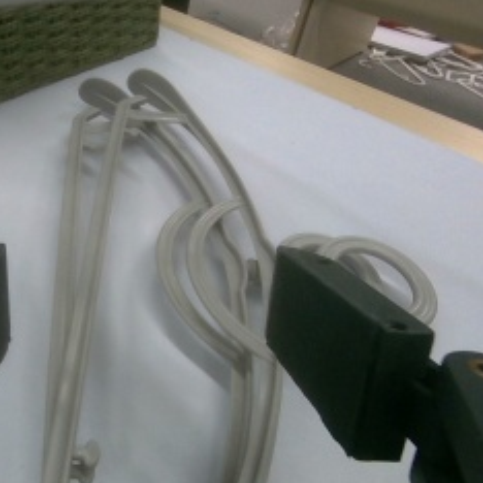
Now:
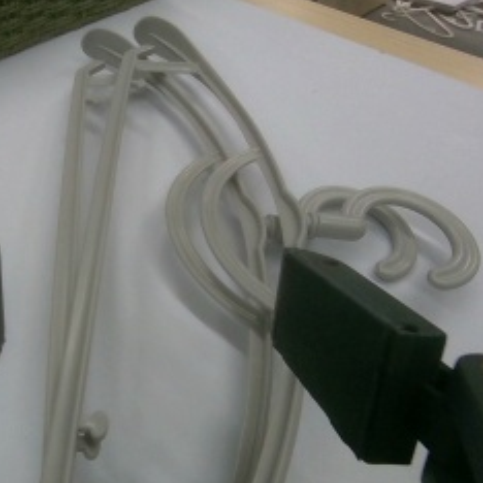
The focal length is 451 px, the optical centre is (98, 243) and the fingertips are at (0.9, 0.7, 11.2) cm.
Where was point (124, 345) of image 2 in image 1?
[116, 379]
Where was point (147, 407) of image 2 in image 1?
[136, 438]
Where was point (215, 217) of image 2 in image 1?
[200, 260]
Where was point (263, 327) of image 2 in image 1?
[244, 366]
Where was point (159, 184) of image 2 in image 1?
[150, 228]
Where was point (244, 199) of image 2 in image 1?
[228, 243]
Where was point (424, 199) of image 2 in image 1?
[390, 249]
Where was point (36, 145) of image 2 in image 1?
[35, 186]
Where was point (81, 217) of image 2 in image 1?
[77, 256]
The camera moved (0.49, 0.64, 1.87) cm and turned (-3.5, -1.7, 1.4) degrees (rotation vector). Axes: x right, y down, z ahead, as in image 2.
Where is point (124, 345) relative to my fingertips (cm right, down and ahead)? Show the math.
In image 1: (116, 379)
Lens distortion: small
Without the rotation = (116, 379) rotated by (3.5, 1.7, -1.4) degrees = (132, 349)
Disparity in x = 132 − 124 = 8 px, too small to triangulate
Depth by eye ≈ 21.0 cm
Right of the camera = (x − centre x) × depth / focal length = (124 − 98) × 21.0 / 451 = 1.2 cm
Down from the camera = (y − centre y) × depth / focal length = (345 − 243) × 21.0 / 451 = 4.7 cm
From the fingertips = (right, down, depth) − fingertips = (1.2, 4.7, 21.0) − (0.9, 0.7, 11.2) = (0.3, 4.0, 9.8) cm
Between the fingers? no
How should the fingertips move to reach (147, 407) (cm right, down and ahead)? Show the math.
In image 1: (136, 438)
Lens distortion: small
Without the rotation = (136, 438) rotated by (3.5, 1.7, -1.4) degrees = (153, 406)
Disparity in x = 153 − 147 = 6 px, too small to triangulate
Depth by eye ≈ 19.2 cm
Right of the camera = (x − centre x) × depth / focal length = (147 − 98) × 19.2 / 451 = 2.1 cm
Down from the camera = (y − centre y) × depth / focal length = (407 − 243) × 19.2 / 451 = 7.0 cm
From the fingertips = (right, down, depth) − fingertips = (2.1, 7.0, 19.2) − (0.9, 0.7, 11.2) = (1.2, 6.3, 8.0) cm
Between the fingers? no
